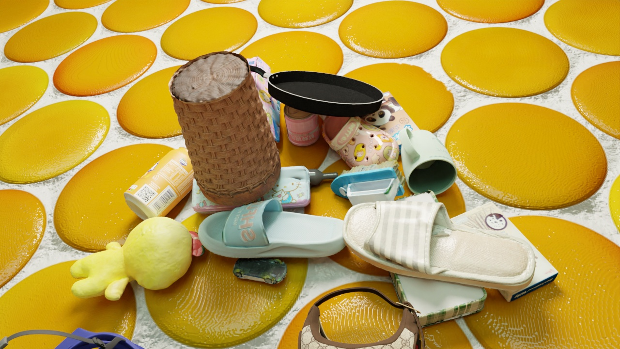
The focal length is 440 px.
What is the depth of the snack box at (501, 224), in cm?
68.4
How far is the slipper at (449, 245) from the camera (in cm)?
63.9
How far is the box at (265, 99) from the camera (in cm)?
94.1
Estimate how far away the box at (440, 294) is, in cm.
68.1
